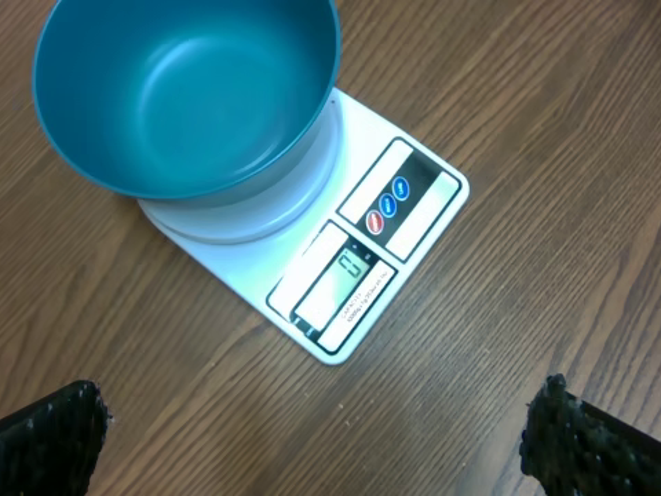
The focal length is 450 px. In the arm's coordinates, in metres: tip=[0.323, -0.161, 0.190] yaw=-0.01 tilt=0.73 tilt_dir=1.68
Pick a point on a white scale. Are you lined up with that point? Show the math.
White scale: at (316, 247)
Going straight down, the gripper lands at: (351, 386)
Offset right in the picture ≈ -0.021 m
Offset up in the picture ≈ 0.085 m
Picture right, in the arm's axes = (cos(yaw), sin(yaw)) = (cos(-0.01), sin(-0.01)) = (1.000, -0.010)
Picture up, in the arm's axes = (-sin(yaw), cos(yaw)) = (0.010, 1.000)
Move = offset right · picture right + offset up · picture up = -0.021 · (1.000, -0.010) + 0.085 · (0.010, 1.000) = (-0.020, 0.085) m
Target = tip + move = (0.323, -0.161) + (-0.020, 0.085) = (0.303, -0.076) m
Length of the move = √((-0.020)² + 0.085²) = 0.087 m
Lined up (within 0.02 m)? 0.087 ≥ 0.02, so no
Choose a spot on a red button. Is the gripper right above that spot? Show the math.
Red button: at (373, 218)
Going straight down, the gripper lands at: (351, 386)
Offset right in the picture ≈ 0.016 m
Offset up in the picture ≈ 0.104 m
Picture right, in the arm's axes = (cos(yaw), sin(yaw)) = (cos(-0.01), sin(-0.01)) = (1.000, -0.010)
Picture up, in the arm's axes = (-sin(yaw), cos(yaw)) = (0.010, 1.000)
Move = offset right · picture right + offset up · picture up = 0.016 · (1.000, -0.010) + 0.104 · (0.010, 1.000) = (0.017, 0.104) m
Target = tip + move = (0.323, -0.161) + (0.017, 0.104) = (0.340, -0.057) m
Length of the move = √(0.017² + 0.104²) = 0.105 m
Lined up (within 0.02 m)? 0.105 ≥ 0.02, so no
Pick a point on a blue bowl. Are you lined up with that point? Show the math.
Blue bowl: at (185, 84)
Going straight down, the gripper lands at: (351, 386)
Offset right in the picture ≈ -0.106 m
Offset up in the picture ≈ 0.190 m
Picture right, in the arm's axes = (cos(yaw), sin(yaw)) = (cos(-0.01), sin(-0.01)) = (1.000, -0.010)
Picture up, in the arm's axes = (-sin(yaw), cos(yaw)) = (0.010, 1.000)
Move = offset right · picture right + offset up · picture up = -0.106 · (1.000, -0.010) + 0.190 · (0.010, 1.000) = (-0.104, 0.191) m
Target = tip + move = (0.323, -0.161) + (-0.104, 0.191) = (0.219, 0.030) m
Length of the move = √((-0.104)² + 0.191²) = 0.217 m
Lined up (within 0.02 m)? 0.217 ≥ 0.02, so no
